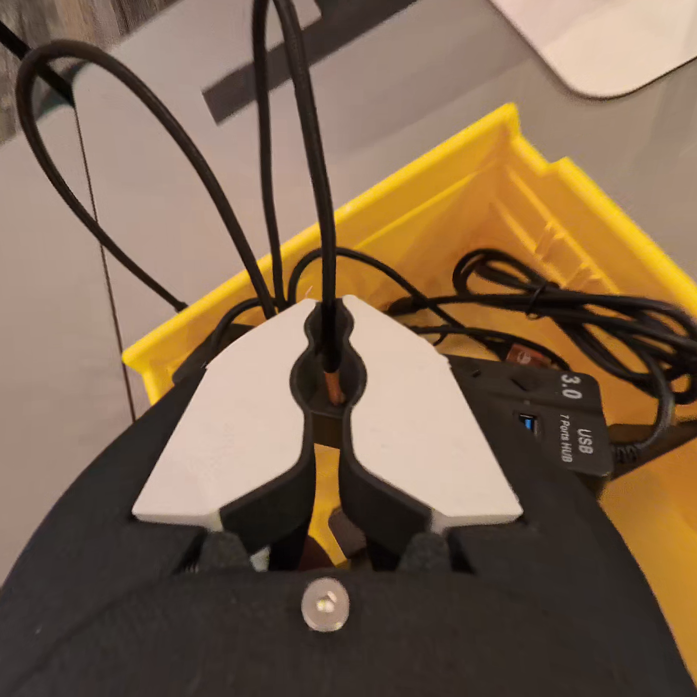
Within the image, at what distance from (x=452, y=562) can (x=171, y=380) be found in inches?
7.06

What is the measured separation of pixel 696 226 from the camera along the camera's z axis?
23.3cm

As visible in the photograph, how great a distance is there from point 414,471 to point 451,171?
0.15 meters

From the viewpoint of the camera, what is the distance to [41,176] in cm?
39.6

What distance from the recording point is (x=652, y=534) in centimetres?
21.0

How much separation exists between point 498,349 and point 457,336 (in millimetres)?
29

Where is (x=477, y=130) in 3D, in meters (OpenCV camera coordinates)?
(0.054, -0.094, 0.167)

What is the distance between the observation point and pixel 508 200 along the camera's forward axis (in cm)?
19.8

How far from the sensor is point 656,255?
141mm

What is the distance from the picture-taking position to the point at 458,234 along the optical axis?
22.5 cm

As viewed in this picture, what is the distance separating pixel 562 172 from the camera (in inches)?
6.14

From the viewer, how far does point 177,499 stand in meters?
0.07

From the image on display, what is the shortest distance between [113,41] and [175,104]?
1.72 meters

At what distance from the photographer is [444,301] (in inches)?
8.47

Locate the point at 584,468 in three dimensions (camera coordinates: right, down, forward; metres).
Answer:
(0.073, 0.037, 0.128)

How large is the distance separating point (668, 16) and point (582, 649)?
1.230 feet

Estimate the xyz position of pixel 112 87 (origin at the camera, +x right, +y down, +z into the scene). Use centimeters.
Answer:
(-25.2, -27.9, 39.1)

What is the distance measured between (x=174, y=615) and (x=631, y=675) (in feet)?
0.18
